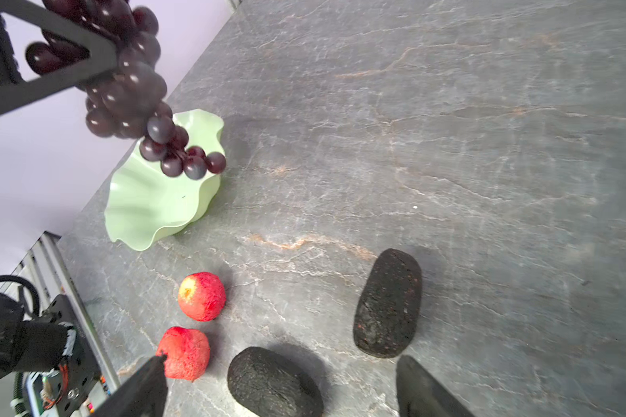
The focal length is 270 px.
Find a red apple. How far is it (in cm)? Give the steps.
Position in the image: (203, 291)
Opposite edges: (178, 296), (225, 296)
Span in the image = 225 - 178 = 47 px
True span ≈ 5.3 cm
Depth = focal length · true span / span in the image = 270 · 5.3 / 47 = 30.4 cm
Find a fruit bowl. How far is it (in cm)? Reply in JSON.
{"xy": [155, 203], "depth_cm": 45.9}
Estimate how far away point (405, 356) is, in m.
0.091
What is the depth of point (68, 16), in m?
0.155
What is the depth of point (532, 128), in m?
0.264
